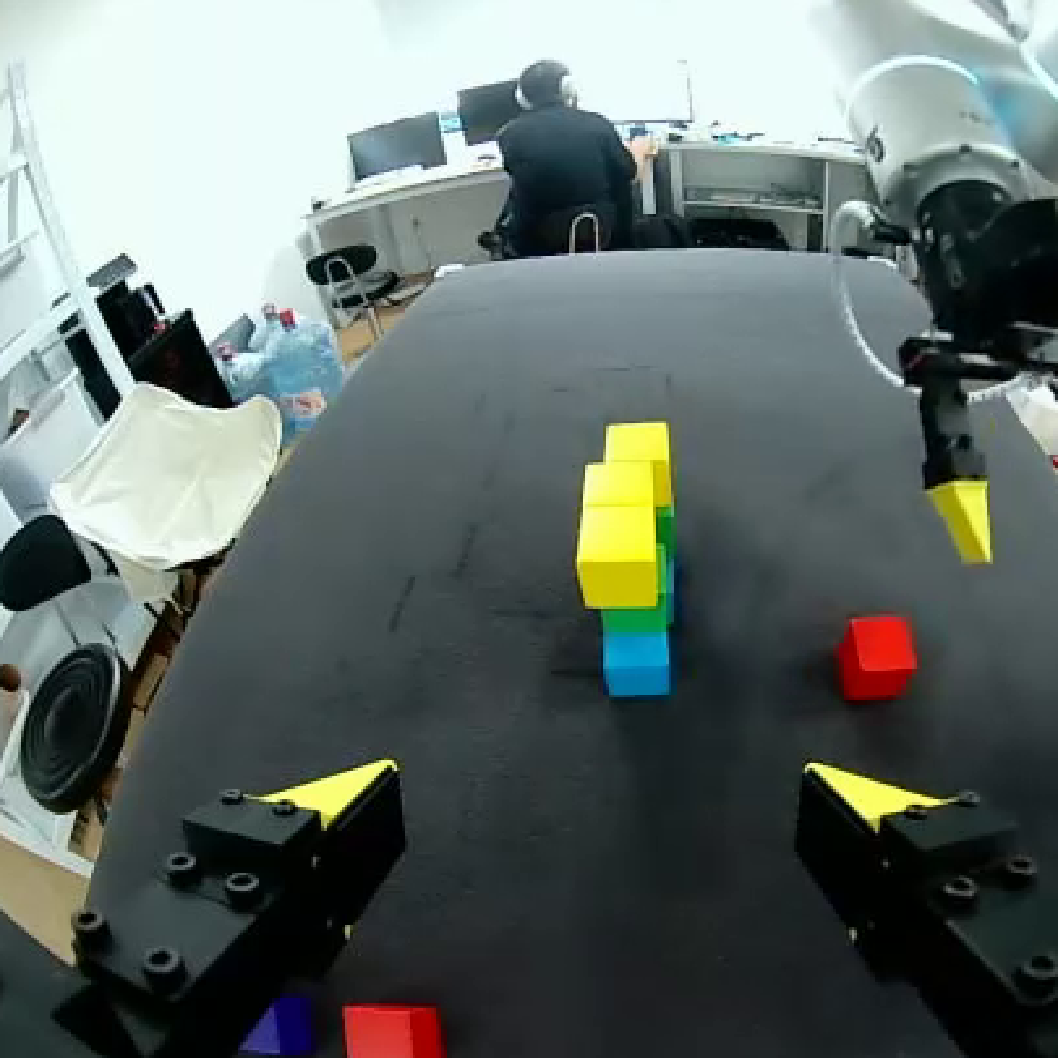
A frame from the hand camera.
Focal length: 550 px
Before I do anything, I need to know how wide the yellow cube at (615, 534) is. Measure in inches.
About 1.2 in, judging by the image.

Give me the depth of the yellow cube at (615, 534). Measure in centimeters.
Roughly 22.2 cm.

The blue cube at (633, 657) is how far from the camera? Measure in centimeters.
Roughly 25.1 cm from the viewpoint.

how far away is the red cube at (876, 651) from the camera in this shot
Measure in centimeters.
The camera is 23.7 cm from the red cube at (876, 651).

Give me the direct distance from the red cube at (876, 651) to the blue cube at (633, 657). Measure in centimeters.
My estimate is 11.7 cm.

